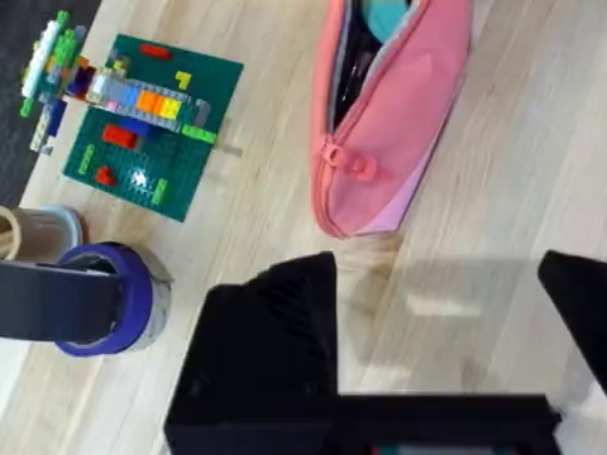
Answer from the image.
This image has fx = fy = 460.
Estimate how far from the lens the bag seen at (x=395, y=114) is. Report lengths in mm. The bag seen at (x=395, y=114) lies at roughly 309 mm from the camera.
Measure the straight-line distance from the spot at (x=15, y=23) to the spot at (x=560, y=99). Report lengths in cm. The Euclidean distance from the spot at (x=15, y=23) to the spot at (x=560, y=99) measures 218.1 cm.
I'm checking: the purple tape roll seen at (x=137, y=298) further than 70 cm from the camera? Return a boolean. false
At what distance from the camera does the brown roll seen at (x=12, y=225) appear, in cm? The depth of the brown roll seen at (x=12, y=225) is 44.6 cm.
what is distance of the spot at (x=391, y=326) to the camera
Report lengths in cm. In this image, the depth of the spot at (x=391, y=326) is roughly 35.8 cm.
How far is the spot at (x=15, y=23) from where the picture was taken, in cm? The range from the camera to the spot at (x=15, y=23) is 191.3 cm.
